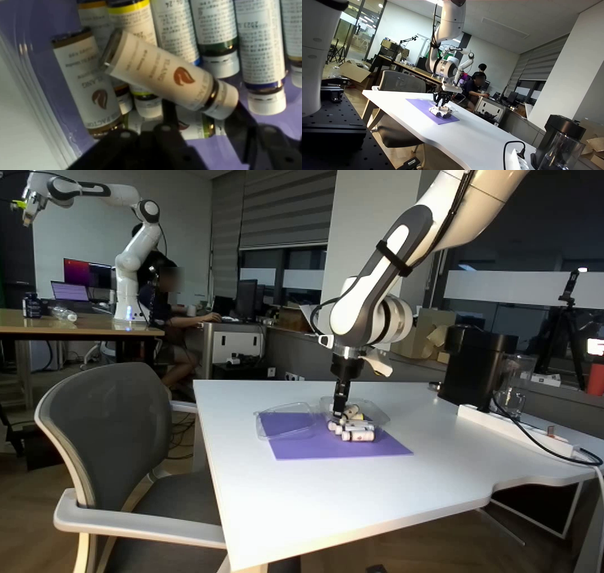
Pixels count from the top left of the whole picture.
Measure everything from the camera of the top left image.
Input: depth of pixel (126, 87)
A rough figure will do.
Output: about 17 centimeters
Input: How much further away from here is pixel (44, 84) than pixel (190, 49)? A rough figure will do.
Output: about 5 centimeters
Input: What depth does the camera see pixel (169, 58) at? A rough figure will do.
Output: about 14 centimeters
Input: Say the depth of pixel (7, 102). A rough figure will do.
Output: about 22 centimeters
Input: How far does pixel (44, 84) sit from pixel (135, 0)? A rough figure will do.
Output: about 11 centimeters
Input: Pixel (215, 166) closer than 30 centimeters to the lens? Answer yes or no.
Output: yes
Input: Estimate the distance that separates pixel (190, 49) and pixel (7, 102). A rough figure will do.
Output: about 15 centimeters
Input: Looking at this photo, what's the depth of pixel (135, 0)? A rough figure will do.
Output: about 14 centimeters
